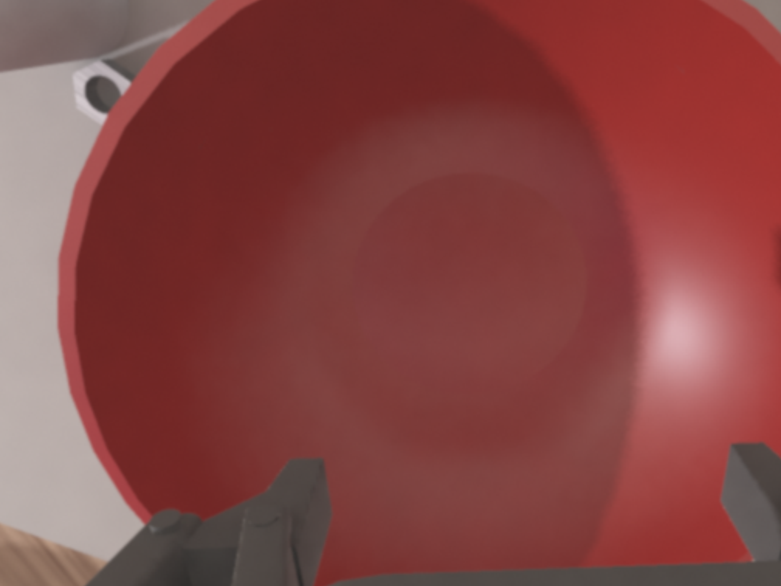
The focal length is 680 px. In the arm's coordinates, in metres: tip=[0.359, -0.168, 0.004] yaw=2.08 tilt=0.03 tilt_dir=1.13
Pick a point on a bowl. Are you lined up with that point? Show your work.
Bowl: pixel (473, 264)
Where the gripper would land: (497, 313)
Gap right in the picture ≈ -0.006 m
Gap up in the picture ≈ 0.015 m
Picture right, in the arm's axes = (cos(yaw), sin(yaw)) = (cos(2.08), sin(2.08)) = (-0.487, 0.873)
Picture up, in the arm's axes = (-sin(yaw), cos(yaw)) = (-0.873, -0.487)
Move = gap right * picture right + gap up * picture up = -0.006 * (-0.487, 0.873) + 0.015 * (-0.873, -0.487) = (-0.010, -0.013) m
Target = tip + move = (0.359, -0.168) + (-0.010, -0.013) = (0.349, -0.181) m
Length of the move = sqrt((-0.010)^2 + (-0.013)^2) = 0.016 m
Lined up (within 0.02 m)? 0.016 < 0.02, so yes
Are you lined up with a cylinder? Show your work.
Cylinder: pixel (13, 17)
Where the gripper would land: (497, 313)
Gap right in the picture ≈ -0.084 m
Gap up in the picture ≈ 0.078 m
Picture right, in the arm's axes = (cos(yaw), sin(yaw)) = (cos(2.08), sin(2.08)) = (-0.487, 0.873)
Picture up, in the arm's axes = (-sin(yaw), cos(yaw)) = (-0.873, -0.487)
Move = gap right * picture right + gap up * picture up = -0.084 * (-0.487, 0.873) + 0.078 * (-0.873, -0.487) = (-0.027, -0.111) m
Target = tip + move = (0.359, -0.168) + (-0.027, -0.111) = (0.332, -0.279) m
Length of the move = sqrt((-0.027)^2 + (-0.111)^2) = 0.114 m
Lined up (within 0.02 m)? 0.114 >= 0.02, so no
